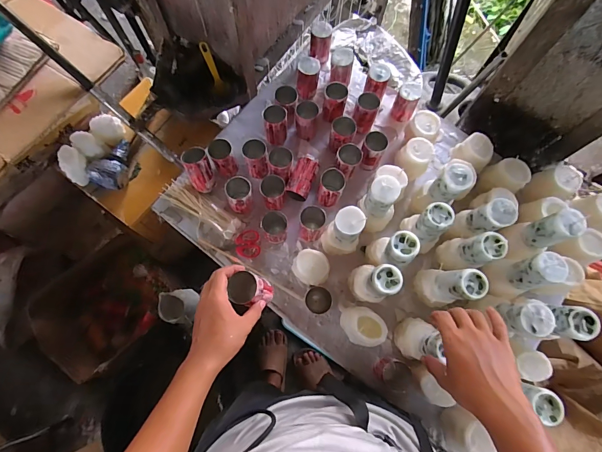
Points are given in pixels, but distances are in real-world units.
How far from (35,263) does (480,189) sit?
4.569 ft

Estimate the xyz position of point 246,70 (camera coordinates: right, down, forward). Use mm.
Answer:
(-122, -349, 759)

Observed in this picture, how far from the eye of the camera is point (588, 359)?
81.2cm

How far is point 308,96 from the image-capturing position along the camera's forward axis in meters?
0.844

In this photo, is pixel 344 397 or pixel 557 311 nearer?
pixel 344 397

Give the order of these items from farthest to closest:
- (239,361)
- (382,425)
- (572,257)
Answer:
(239,361), (572,257), (382,425)

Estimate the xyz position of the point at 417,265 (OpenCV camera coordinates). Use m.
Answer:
(0.251, 0.084, 0.743)

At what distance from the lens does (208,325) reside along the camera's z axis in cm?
47.9

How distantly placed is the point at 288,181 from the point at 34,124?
50.3 centimetres

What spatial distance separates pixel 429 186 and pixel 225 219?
43.4 centimetres

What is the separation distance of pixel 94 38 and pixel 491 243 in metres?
0.881

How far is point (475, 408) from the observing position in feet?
1.366

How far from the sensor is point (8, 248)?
1.163m

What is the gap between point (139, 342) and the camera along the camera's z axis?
1.141 meters

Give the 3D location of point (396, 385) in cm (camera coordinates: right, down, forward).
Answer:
(19.0, 32.0, 69.4)

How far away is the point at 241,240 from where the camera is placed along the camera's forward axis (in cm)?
74.7

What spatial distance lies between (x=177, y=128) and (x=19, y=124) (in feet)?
1.060

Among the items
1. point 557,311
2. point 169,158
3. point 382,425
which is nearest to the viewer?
point 382,425

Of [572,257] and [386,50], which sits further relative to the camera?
[386,50]

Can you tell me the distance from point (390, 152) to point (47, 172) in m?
0.852

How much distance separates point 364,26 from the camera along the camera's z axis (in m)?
1.052

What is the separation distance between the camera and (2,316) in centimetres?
114.9
